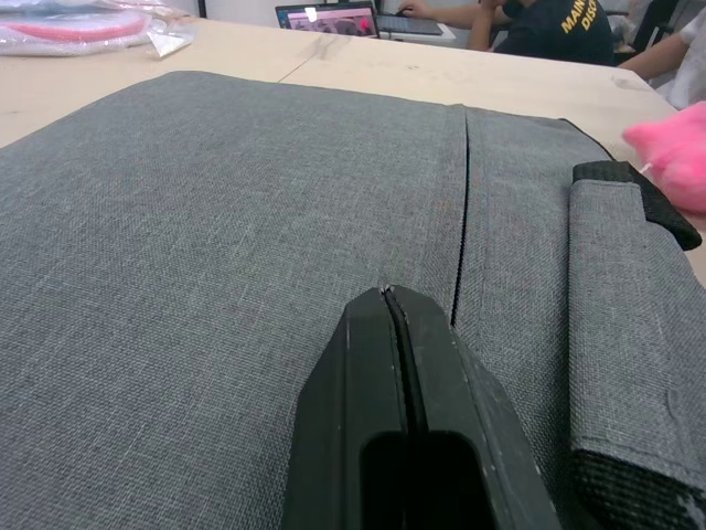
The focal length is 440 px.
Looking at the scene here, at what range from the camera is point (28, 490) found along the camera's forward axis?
0.074 meters

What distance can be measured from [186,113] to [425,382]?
17.9 centimetres

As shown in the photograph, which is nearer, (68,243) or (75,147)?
(68,243)

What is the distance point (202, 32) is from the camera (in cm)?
58.4

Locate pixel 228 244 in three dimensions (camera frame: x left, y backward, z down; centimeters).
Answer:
(3.7, -12.7, -0.5)

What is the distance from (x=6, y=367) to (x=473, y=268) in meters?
0.112

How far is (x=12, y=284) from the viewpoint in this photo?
4.29 inches

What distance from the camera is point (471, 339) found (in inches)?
3.82

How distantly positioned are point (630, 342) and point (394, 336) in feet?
0.184

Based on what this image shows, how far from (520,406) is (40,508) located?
88 millimetres

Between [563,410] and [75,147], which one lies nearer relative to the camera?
[563,410]

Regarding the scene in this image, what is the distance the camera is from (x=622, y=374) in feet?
0.278

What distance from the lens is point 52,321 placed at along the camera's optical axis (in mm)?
100

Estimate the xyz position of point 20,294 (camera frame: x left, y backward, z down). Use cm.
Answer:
(8.3, -10.6, 0.8)

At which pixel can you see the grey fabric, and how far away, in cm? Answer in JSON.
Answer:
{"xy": [198, 220], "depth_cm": 12.8}

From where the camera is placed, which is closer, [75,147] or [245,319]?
[245,319]

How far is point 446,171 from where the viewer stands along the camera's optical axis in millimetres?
163

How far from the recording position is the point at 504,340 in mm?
98
